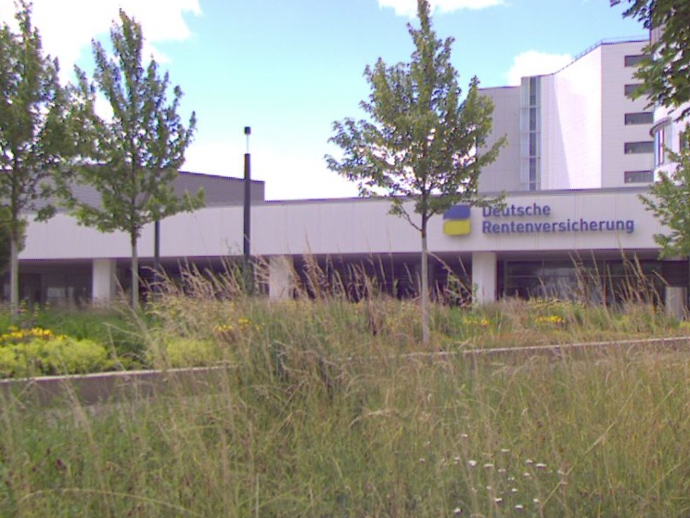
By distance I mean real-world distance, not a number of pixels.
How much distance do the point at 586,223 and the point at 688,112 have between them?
30.1m

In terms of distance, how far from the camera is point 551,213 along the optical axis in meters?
38.7

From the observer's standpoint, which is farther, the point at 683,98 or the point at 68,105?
the point at 68,105

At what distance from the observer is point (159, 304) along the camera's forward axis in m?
15.1

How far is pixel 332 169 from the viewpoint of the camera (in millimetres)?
18283

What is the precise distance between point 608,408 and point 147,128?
16.9 metres

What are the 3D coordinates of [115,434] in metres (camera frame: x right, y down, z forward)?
(-1.35, 1.00, 5.43)

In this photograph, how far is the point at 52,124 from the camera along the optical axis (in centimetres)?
1673

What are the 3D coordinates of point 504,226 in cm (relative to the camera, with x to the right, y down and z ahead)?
(679, -131, 3911)

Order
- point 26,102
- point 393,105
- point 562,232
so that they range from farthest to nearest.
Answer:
point 562,232
point 393,105
point 26,102

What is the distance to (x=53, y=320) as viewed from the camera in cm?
1564

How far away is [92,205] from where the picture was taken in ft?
65.1

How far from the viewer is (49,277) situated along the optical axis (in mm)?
56217

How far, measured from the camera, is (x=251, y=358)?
219 inches

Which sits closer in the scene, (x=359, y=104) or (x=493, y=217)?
(x=359, y=104)

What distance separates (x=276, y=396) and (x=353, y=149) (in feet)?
45.5

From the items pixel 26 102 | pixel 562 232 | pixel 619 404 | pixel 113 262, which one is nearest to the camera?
pixel 619 404

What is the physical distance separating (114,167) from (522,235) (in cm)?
2225

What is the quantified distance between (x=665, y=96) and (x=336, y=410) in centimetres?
573

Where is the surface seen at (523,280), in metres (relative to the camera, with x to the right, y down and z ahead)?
(9.99, 1.18, 51.41)

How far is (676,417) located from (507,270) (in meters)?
42.4

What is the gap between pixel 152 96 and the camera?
20.2m

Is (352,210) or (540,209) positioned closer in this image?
(540,209)
